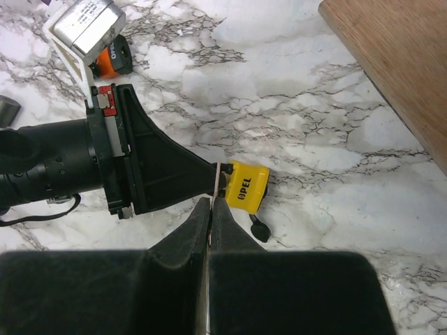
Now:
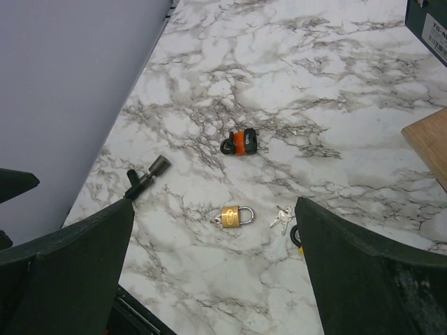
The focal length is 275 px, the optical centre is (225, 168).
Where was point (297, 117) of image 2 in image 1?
[181, 8]
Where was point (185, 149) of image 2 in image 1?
[36, 80]
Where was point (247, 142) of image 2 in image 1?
[114, 56]
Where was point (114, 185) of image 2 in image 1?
out of view
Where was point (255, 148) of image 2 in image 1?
[130, 64]
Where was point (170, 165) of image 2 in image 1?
[20, 107]
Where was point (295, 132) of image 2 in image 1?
[180, 32]
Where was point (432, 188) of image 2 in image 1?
[360, 85]
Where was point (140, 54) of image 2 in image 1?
out of view
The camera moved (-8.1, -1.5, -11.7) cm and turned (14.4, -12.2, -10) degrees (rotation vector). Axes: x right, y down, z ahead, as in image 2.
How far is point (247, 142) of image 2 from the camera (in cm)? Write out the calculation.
In image 1: (114, 56)
Lens distortion: small
Corrected for the turn = (114, 56) rotated by (-14.4, 12.2, 10) degrees = (195, 124)
Shift in x = 195 - 247 = -52 px
Pixels from centre = 195 - 225 = -30 px
Depth = (focal length * move right - pixels from centre * move ahead) / shift = (275 * (-8.1) - (-30) * (-11.7)) / (-52) = (-2227.5 - 351) / (-52) = -2578.5 / (-52) = 49.6 cm
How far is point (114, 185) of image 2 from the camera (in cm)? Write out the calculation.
In image 1: out of view, so can't triangulate
Estimated depth: about 63.8 cm
